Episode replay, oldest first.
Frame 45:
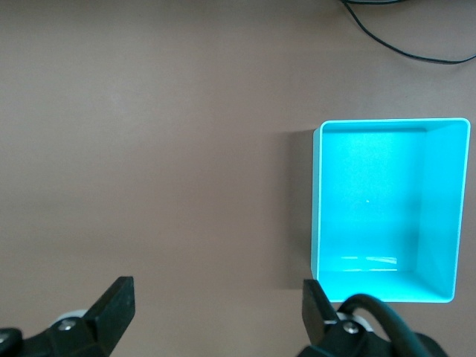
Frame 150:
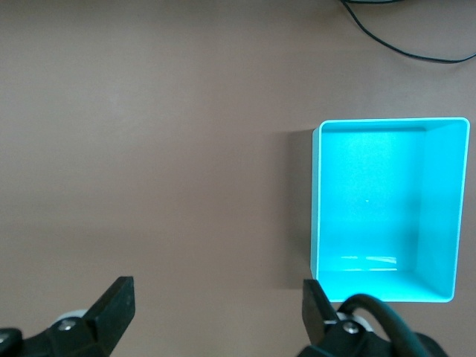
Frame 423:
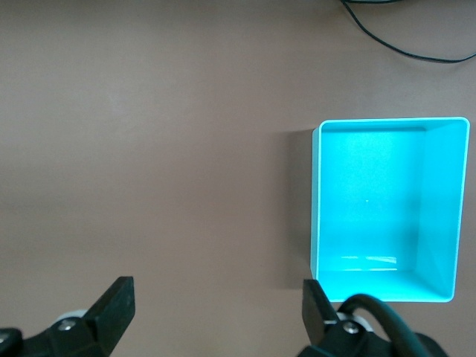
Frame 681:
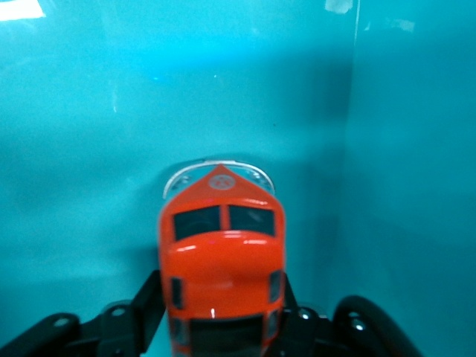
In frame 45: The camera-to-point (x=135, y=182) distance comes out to sixty centimetres.
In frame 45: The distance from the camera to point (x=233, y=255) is sixty-one centimetres.
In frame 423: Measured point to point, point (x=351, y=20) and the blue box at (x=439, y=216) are forty centimetres apart.
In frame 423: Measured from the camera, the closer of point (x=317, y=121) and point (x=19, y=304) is point (x=317, y=121).
